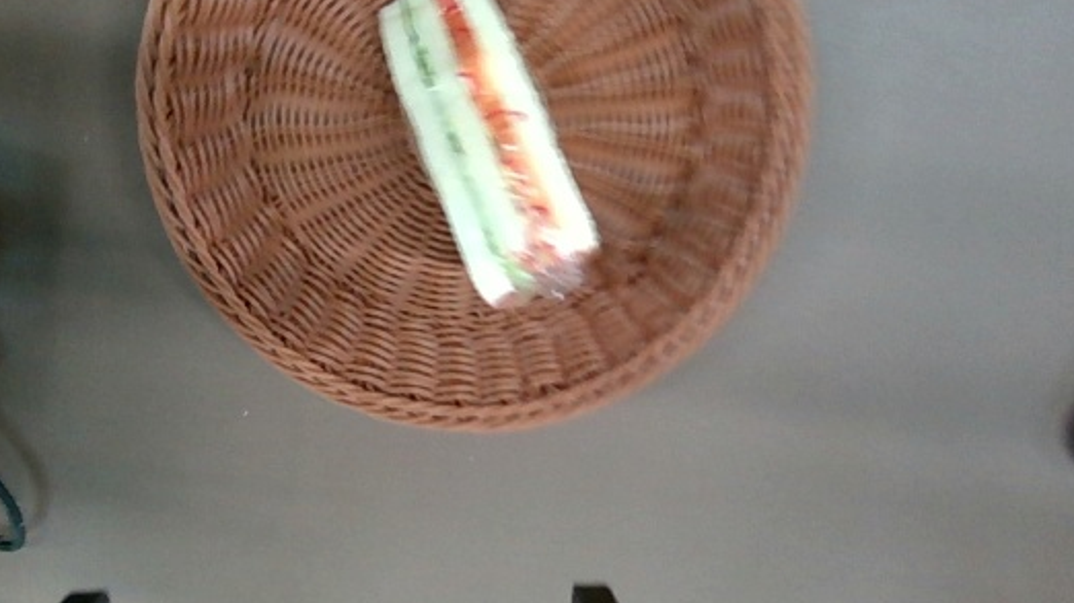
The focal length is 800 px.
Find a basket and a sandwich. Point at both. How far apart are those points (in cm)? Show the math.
Basket: at (287, 233), depth: about 41.4 cm
Sandwich: at (486, 130), depth: about 31.2 cm
Offset across the image: about 10.5 cm
Depth offset = 41.4 - 31.2 = 10.2 cm
Distance = sqrt(offset across the image^2 + depth offset^2) = sqrt(10.5^2 + 10.2^2) = 14.6 cm
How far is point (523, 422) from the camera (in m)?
0.394
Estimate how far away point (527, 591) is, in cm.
50.2
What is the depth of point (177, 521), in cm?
49.1
